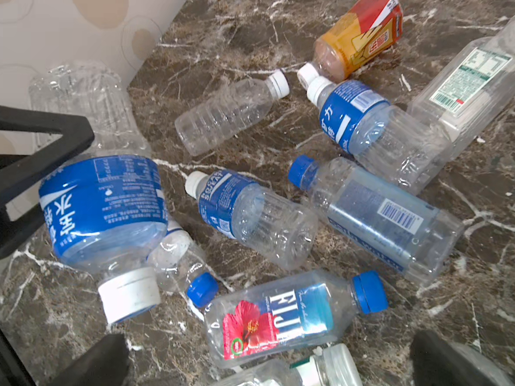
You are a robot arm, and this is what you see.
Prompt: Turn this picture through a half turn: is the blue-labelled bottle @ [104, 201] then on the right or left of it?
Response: Right

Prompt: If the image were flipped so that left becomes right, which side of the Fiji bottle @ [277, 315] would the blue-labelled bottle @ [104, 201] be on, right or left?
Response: Right

